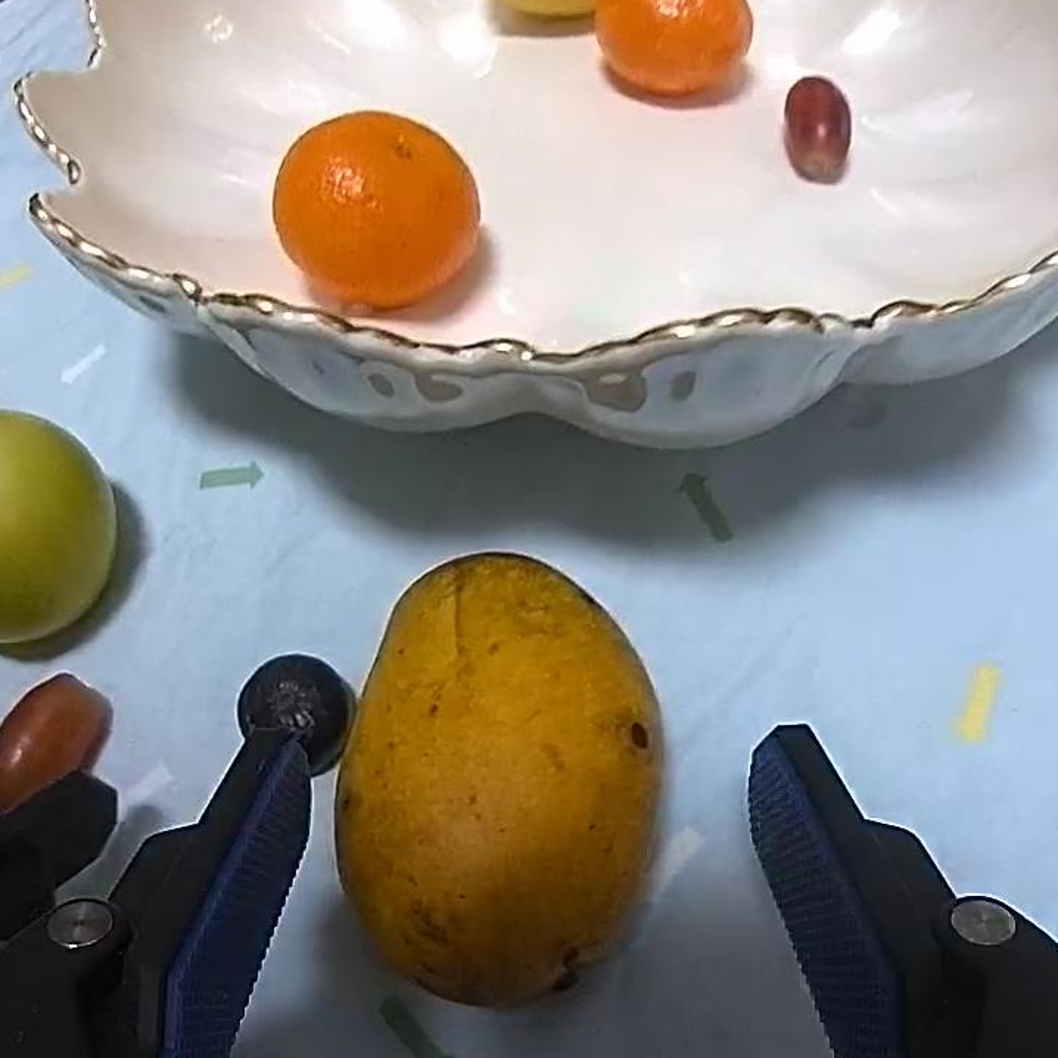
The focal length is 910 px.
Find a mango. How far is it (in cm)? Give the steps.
Location: (501, 764)
Edges: (345, 753), (656, 808)
Size in pixels = √((656 − 345)² + (808 − 753)²) = 316 px
Actual size ≈ 4.5 cm
Depth = focal length × actual size / size in pixels = 910 × 4.5 / 316 = 13.0 cm
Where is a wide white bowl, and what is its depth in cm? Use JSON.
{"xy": [657, 285], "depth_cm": 20.2}
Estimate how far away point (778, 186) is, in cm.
21.8
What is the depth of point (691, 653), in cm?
16.1
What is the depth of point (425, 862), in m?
0.113
